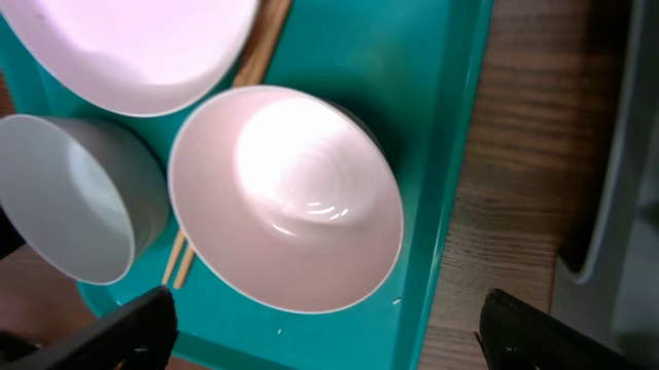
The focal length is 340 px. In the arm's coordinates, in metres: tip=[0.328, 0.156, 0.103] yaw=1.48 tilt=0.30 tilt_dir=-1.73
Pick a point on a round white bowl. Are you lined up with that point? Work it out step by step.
Round white bowl: pixel (85, 205)
Spot straight below the gripper: (375, 191)
Gap right in the image ~ -0.228 m
Gap up in the image ~ -0.049 m
Image right, in the arm's axes = (cos(yaw), sin(yaw)) = (cos(1.48), sin(1.48)) = (0.091, 0.996)
Image up, in the arm's axes = (-sin(yaw), cos(yaw)) = (-0.996, 0.091)
Move = gap right * image right + gap up * image up = -0.228 * (0.091, 0.996) + (-0.049) * (-0.996, 0.091) = (0.028, -0.232) m
New position = tip + move = (0.328, 0.156) + (0.028, -0.232) = (0.356, -0.076) m
Distance to move = sqrt(0.028**2 + (-0.232)**2) = 0.234 m
Lined up (within 0.02 m)? 0.234 >= 0.02, so no
